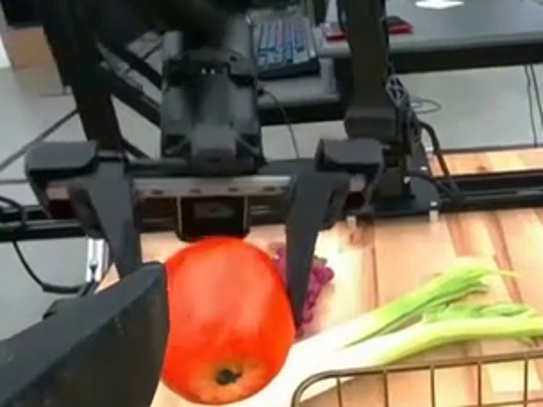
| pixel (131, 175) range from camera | 29.8 cm |
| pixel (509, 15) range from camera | 107.5 cm |
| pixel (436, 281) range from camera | 56.8 cm |
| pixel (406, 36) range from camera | 101.0 cm |
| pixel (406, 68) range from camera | 99.1 cm |
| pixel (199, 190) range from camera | 30.8 cm |
